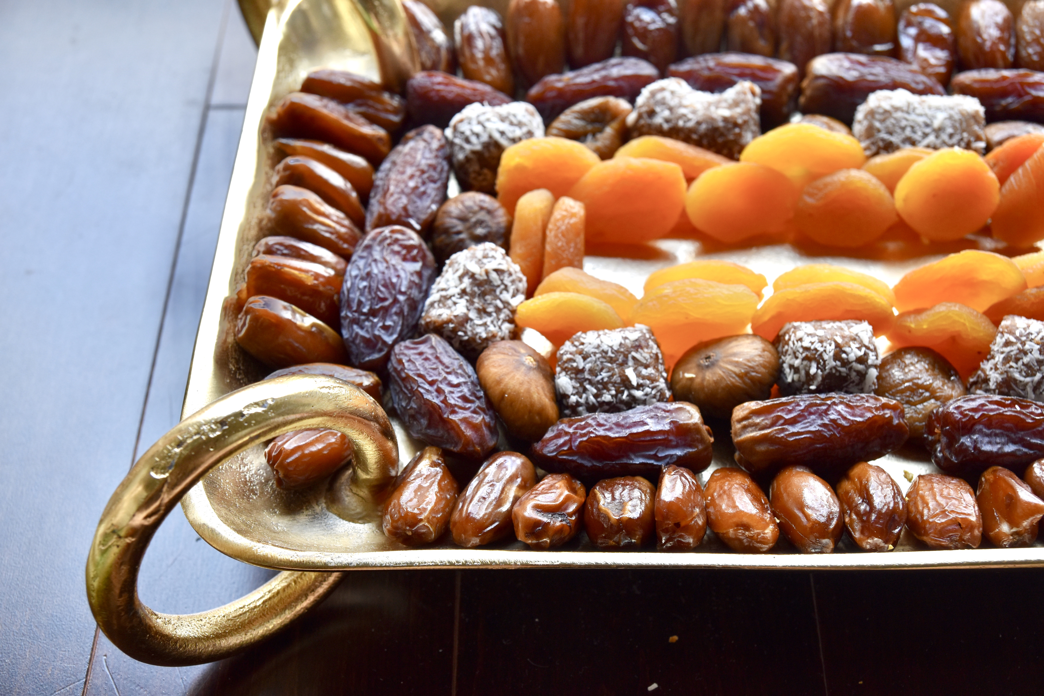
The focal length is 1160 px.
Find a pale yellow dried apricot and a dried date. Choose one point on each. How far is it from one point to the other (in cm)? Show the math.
Pale yellow dried apricot: at (960, 282), depth: about 34.7 cm
Dried date: at (626, 441), depth: about 30.9 cm
Gap in the image plane: about 11.2 cm
Depth gap = 34.7 - 30.9 = 3.8 cm
Straight-line distance = sqrt(gap in the image plane^2 + depth gap^2) = sqrt(11.2^2 + 3.8^2) = 11.8 cm
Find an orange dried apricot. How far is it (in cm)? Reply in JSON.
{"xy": [822, 307], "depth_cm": 34.0}
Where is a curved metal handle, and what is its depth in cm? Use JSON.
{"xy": [191, 466], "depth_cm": 26.0}
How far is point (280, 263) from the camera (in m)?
0.336
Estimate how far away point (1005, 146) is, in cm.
37.8
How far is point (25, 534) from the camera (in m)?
0.357
